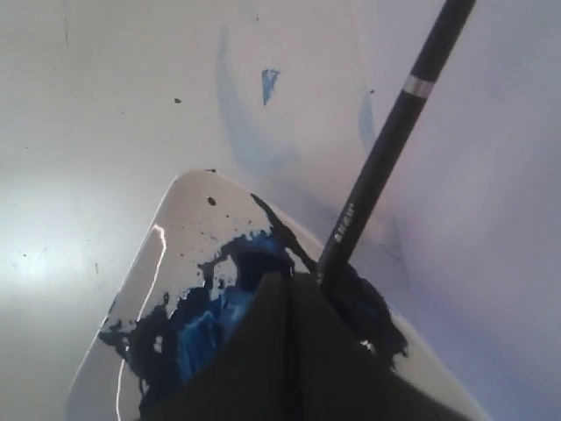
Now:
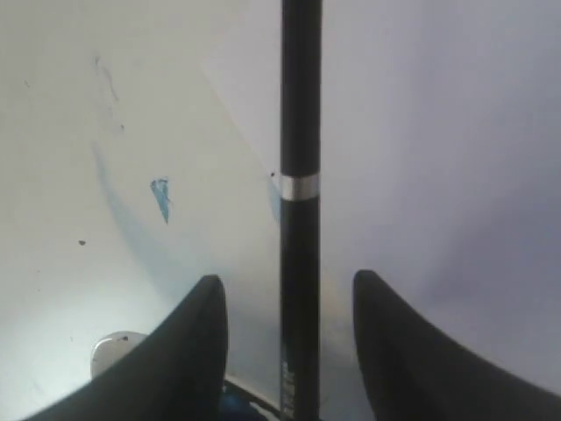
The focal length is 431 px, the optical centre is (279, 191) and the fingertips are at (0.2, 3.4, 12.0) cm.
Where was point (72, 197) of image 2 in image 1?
[182, 64]
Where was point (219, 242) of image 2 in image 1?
[305, 133]
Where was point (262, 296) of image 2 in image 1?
[328, 186]
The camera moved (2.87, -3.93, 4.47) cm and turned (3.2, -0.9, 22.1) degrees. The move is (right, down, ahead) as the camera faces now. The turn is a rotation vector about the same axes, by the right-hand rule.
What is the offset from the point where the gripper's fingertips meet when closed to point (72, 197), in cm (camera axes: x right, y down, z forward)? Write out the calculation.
Same point in image 1: (182, 64)
Lens distortion: small
Corrected for the turn = (182, 64) rotated by (-3.2, 0.9, -22.1) degrees = (155, 133)
Disparity in x = 155 - 72 = 83 px
Pixels from centre = 155 - 279 = -124 px
Depth = (focal length * move right - pixels from centre * move ahead) / disparity = (431 * 2.87 - (-124) * 4.47) / 83 = (1236.97 - (-554.28)) / 83 = 1791.25 / 83 = 21.6 cm
Right of the camera = (x - centre x) * depth / focal length = (72 - 279) * 21.6 / 431 = -10.4 cm
Down from the camera = (y - centre y) * depth / focal length = (197 - 191) * 21.6 / 431 = 0.3 cm
From the fingertips = (right, down, depth) - fingertips = (-10.4, 0.3, 21.6) - (0.2, 3.4, 12.0) = (-10.6, -3.1, 9.6) cm
Between the fingers? no
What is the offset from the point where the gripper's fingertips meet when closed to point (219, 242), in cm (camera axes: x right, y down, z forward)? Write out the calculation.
Same point in image 1: (305, 133)
Lens distortion: small
Corrected for the turn = (305, 133) rotated by (-3.2, 0.9, -22.1) degrees = (292, 150)
Disparity in y = 150 - 242 = -92 px
Pixels from centre = 150 - 191 = -41 px
Depth = (focal length * move down - pixels from centre * move ahead) / disparity = (431 * (-3.93) - (-41) * 4.47) / (-92) = (-1693.83 - (-183.27)) / (-92) = -1510.56 / (-92) = 16.4 cm
Right of the camera = (x - centre x) * depth / focal length = (219 - 279) * 16.4 / 431 = -2.3 cm
Down from the camera = (y - centre y) * depth / focal length = (242 - 191) * 16.4 / 431 = 1.9 cm
From the fingertips = (right, down, depth) - fingertips = (-2.3, 1.9, 16.4) - (0.2, 3.4, 12.0) = (-2.5, -1.5, 4.4) cm
Between the fingers? no
